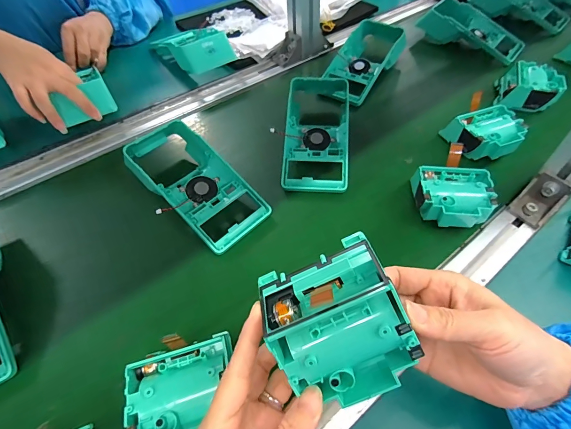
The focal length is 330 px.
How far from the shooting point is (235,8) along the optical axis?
70.7cm

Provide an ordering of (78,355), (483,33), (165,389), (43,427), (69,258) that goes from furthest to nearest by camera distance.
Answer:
1. (483,33)
2. (69,258)
3. (78,355)
4. (43,427)
5. (165,389)

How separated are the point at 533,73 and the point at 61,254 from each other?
0.678 meters

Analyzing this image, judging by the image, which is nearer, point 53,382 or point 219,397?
point 219,397

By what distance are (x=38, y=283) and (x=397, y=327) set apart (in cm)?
36.0

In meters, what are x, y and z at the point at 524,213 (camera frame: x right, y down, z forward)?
(0.264, -0.001, 0.349)

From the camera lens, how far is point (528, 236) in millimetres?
338

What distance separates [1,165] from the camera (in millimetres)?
453

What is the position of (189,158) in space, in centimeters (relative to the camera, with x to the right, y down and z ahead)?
(-12.9, -7.6, 45.3)

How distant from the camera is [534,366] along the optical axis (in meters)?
0.167

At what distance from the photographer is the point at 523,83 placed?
1.484 ft

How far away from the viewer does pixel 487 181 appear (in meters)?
0.345

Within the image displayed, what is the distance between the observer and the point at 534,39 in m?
0.671

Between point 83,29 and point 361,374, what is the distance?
0.660 metres

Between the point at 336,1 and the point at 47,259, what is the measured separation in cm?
68.2

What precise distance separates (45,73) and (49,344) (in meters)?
0.334

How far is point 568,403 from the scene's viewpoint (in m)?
0.179

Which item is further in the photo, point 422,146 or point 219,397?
point 422,146

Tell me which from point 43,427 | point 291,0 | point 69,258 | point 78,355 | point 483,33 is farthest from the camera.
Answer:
point 483,33

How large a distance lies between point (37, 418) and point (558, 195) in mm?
526

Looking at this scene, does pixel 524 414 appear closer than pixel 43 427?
Yes

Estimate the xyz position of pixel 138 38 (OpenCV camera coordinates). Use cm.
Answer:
(-28.6, -34.6, 65.6)

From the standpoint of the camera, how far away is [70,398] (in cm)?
28.2
